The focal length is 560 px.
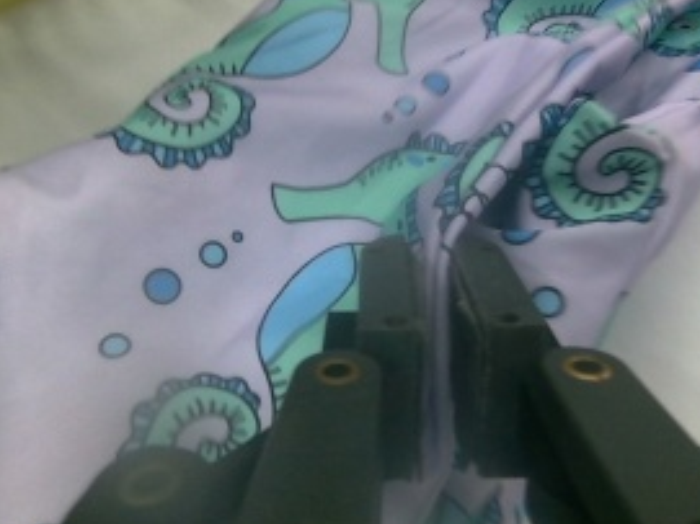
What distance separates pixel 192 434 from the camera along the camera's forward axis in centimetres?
10.6

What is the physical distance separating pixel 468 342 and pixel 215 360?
0.182 ft

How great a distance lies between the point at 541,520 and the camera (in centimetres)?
7.1

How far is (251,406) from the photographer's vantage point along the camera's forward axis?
0.110 meters

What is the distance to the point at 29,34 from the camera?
8.40 inches

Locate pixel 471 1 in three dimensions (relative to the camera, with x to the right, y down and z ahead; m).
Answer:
(0.039, -0.084, 0.175)

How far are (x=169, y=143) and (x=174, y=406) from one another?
0.187 feet

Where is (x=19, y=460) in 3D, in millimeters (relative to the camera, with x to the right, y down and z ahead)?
(-63, 38, 110)

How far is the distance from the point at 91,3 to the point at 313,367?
21.2 cm

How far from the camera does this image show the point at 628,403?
0.207 feet

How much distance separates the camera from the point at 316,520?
5.0 cm

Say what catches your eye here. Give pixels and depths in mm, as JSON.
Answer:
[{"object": "seahorse-print cloth", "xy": [220, 259], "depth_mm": 125}]

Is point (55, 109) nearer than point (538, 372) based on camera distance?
No

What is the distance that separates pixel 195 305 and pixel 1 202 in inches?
1.99

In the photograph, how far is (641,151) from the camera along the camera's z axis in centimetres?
10.7

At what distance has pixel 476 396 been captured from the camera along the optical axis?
3.10 inches

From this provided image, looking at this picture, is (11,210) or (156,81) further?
(156,81)

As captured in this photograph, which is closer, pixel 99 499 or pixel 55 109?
pixel 99 499
